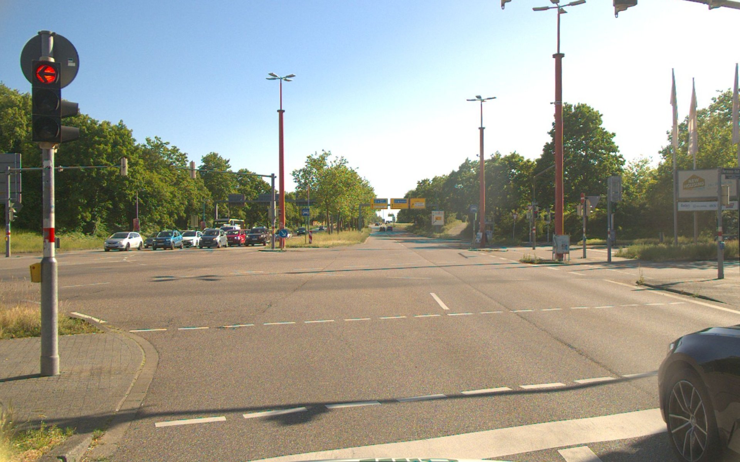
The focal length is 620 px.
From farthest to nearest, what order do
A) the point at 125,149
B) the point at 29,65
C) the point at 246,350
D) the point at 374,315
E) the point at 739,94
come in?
the point at 125,149
the point at 739,94
the point at 374,315
the point at 246,350
the point at 29,65

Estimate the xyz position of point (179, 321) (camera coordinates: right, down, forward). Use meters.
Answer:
(-3.39, 1.55, 10.71)

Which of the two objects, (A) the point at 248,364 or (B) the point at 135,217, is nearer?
(A) the point at 248,364

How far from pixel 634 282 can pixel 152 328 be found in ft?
47.7

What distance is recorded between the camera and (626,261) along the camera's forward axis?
30042 mm

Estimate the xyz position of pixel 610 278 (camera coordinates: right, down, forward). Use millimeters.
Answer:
(7403, 1546, 19630)

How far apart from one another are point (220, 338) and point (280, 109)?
40487mm

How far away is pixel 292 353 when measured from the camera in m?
7.96

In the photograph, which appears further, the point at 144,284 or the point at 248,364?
the point at 144,284

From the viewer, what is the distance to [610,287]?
17100 mm

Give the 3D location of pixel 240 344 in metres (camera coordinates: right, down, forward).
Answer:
(-1.87, 1.54, 8.56)

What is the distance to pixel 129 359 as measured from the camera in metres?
7.55

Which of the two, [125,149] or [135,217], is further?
[135,217]

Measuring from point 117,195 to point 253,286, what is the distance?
61926mm

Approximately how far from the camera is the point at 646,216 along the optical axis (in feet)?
219

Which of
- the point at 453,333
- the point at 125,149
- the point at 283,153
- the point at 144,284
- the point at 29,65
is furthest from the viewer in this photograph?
the point at 125,149

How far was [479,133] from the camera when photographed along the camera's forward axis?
5514cm

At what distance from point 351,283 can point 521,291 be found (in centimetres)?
476

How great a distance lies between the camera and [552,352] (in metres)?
8.00

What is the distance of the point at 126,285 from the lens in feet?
56.5

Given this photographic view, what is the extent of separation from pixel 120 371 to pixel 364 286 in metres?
10.4

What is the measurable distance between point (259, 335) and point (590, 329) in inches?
205

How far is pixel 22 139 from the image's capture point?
7393 centimetres
